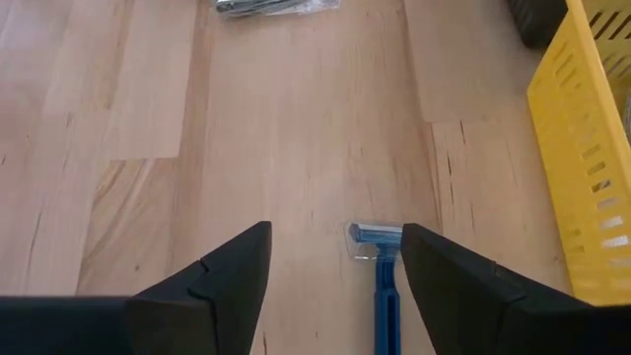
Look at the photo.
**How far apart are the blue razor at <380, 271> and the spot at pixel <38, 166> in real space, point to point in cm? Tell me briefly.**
Around 20.0 cm.

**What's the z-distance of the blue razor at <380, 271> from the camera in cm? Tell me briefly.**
Looks like 15.1 cm.

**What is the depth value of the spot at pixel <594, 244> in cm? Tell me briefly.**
12.6 cm, roughly.

